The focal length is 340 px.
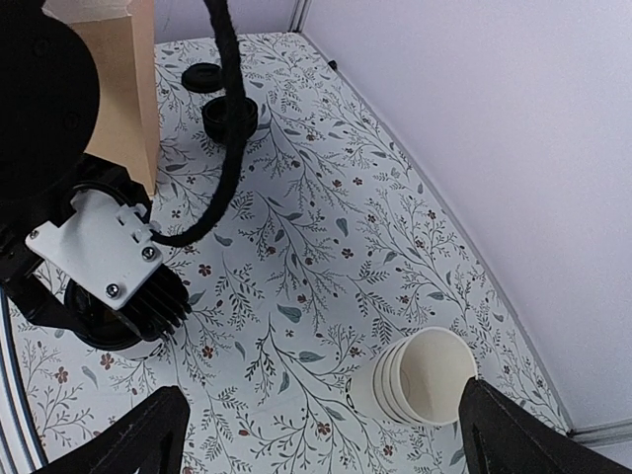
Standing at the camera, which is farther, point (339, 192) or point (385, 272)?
point (339, 192)

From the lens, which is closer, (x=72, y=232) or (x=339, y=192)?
(x=72, y=232)

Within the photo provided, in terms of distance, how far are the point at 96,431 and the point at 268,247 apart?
322 millimetres

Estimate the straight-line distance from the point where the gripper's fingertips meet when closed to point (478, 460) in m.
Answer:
0.053

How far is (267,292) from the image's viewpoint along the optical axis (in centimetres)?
41.8

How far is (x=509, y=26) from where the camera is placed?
0.387 meters

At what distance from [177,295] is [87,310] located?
0.453ft

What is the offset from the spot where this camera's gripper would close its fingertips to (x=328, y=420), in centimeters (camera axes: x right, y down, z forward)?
(1.1, 16.7, 26.4)

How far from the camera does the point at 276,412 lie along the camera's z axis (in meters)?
0.347

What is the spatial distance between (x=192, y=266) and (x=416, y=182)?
1.374 ft

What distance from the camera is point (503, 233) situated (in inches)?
20.56

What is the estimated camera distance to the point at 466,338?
46.7cm

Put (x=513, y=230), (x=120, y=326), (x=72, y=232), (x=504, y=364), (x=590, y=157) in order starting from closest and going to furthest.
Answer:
(x=72, y=232) < (x=120, y=326) < (x=590, y=157) < (x=504, y=364) < (x=513, y=230)

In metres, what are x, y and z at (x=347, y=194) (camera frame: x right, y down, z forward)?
(0.047, -0.065, 0.539)

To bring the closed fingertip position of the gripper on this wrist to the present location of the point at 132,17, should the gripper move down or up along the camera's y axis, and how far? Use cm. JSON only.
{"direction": "up", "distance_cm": 24.2}

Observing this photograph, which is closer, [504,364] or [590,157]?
[590,157]

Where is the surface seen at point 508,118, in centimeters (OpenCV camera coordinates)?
(30.0, -18.4, 45.1)

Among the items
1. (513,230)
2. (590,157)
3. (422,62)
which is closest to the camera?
(590,157)

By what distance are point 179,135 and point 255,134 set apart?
0.129 metres

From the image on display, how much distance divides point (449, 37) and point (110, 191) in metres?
0.568

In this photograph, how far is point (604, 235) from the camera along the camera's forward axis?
36.3 cm

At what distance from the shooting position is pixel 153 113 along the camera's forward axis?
394 mm

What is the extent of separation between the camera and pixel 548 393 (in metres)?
0.457

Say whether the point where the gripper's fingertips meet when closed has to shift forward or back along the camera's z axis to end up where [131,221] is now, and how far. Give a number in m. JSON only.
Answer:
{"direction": "forward", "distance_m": 0.058}

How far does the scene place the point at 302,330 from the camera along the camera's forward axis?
40.7 cm

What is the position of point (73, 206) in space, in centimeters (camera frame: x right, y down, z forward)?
(-13.0, -1.5, 14.7)

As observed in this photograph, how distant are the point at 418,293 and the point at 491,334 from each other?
0.501 feet
